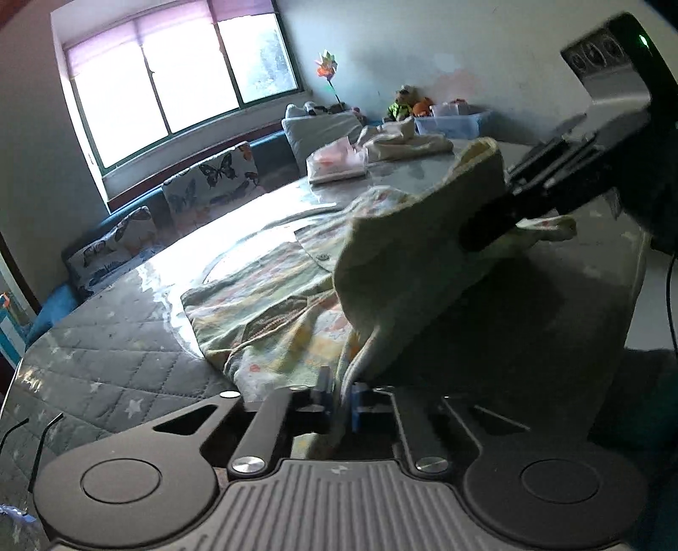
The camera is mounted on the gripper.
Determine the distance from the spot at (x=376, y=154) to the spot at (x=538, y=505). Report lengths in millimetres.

roughly 732 mm

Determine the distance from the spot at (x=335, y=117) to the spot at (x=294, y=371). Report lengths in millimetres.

roughly 2276 mm

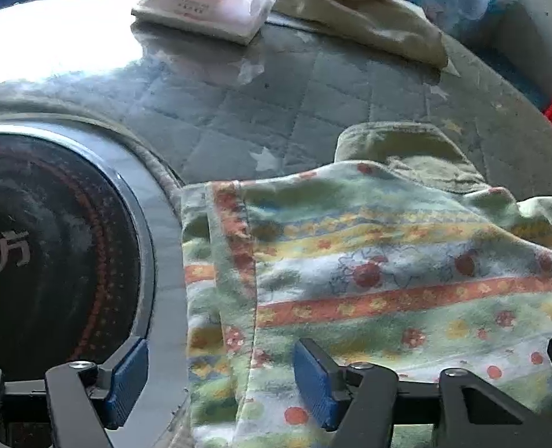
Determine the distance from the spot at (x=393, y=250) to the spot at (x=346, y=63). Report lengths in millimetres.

roughly 247 mm

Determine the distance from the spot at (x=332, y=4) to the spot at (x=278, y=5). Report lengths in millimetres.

roughly 61 mm

